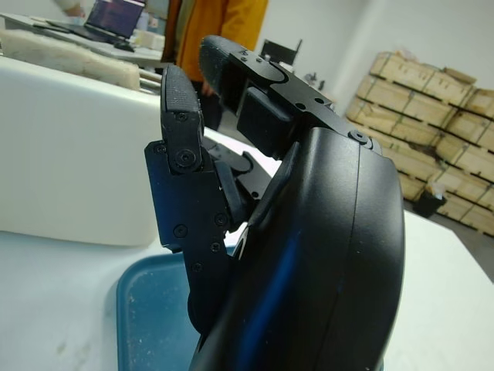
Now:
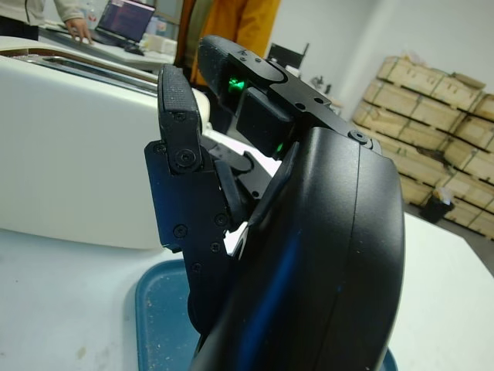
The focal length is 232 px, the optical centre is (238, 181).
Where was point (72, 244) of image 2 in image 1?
[53, 241]
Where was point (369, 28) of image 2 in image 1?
[361, 25]
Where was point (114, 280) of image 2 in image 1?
[96, 276]
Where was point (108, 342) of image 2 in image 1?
[88, 338]
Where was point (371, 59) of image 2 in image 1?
[364, 55]
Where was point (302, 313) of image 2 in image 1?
on the gripper
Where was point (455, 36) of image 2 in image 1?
[446, 32]
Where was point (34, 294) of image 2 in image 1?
[13, 291]
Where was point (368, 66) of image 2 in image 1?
[361, 62]
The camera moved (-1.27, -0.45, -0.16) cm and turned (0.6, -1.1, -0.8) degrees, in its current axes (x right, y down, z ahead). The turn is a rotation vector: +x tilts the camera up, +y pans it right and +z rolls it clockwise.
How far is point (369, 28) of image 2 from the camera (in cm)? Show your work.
Same point in image 1: (361, 25)
Lens distortion: small
Corrected for the turn = (361, 25) rotated by (-0.6, 1.1, 0.8) degrees = (368, 29)
Disparity in x = 368 - 369 = -1 px, too small to triangulate
Depth: about 293.9 cm
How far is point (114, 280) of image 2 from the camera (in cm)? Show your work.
Same point in image 1: (96, 276)
Lens distortion: small
Corrected for the turn = (96, 276) rotated by (-0.6, 1.1, 0.8) degrees = (100, 276)
Disparity in x = 100 - 114 = -14 px
Pixels from centre = 100 - 238 = -138 px
Depth = (focal length * move right - pixels from centre * move ahead) / disparity = (232 * (-1.27) - (-138) * (-0.16)) / (-14) = (-294.64 - 22.08) / (-14) = -316.72 / (-14) = 22.6 cm
